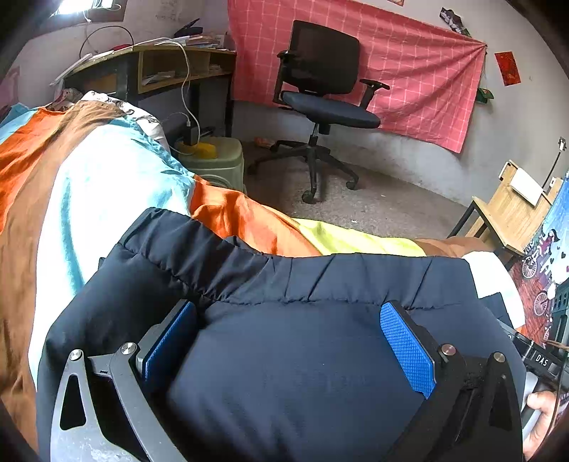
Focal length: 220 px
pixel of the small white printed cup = Not in this picture
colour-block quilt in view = Yes
